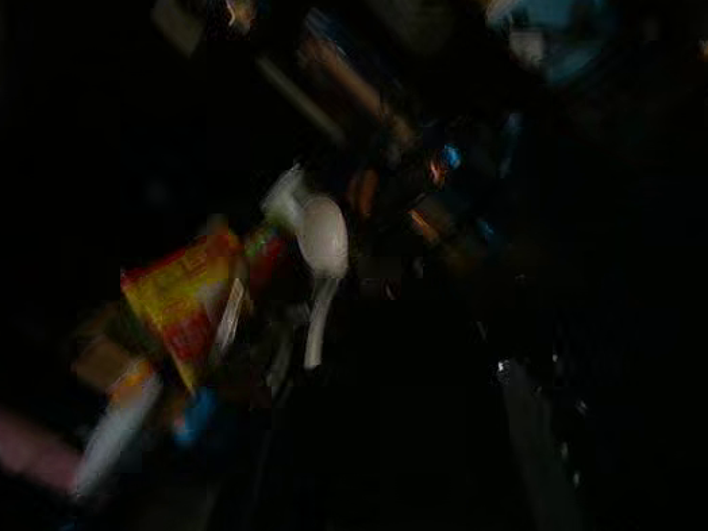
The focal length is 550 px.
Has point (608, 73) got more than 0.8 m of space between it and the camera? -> no
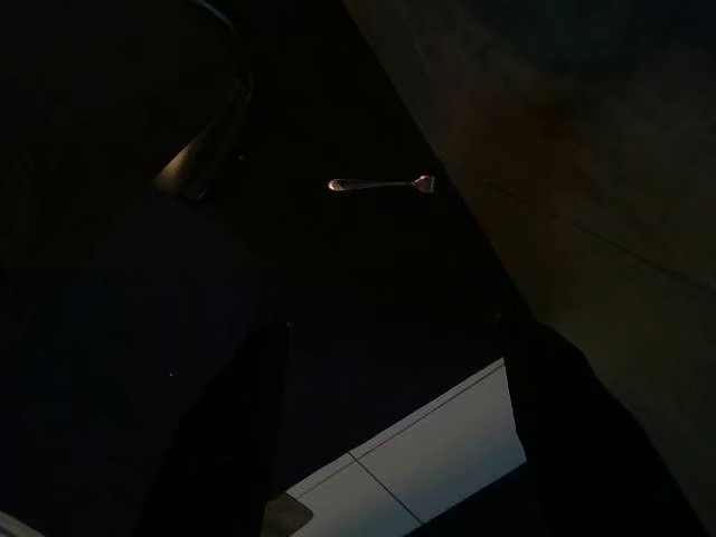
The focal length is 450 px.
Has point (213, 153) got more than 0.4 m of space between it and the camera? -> yes
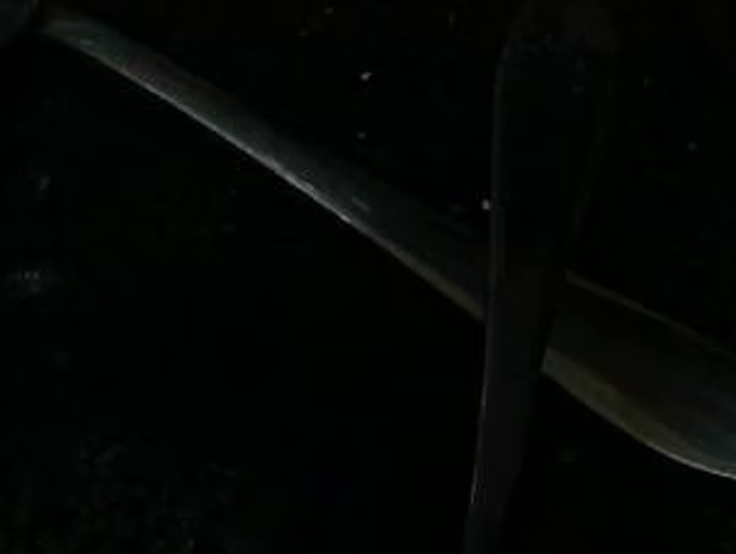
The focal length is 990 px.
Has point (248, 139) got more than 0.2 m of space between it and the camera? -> no
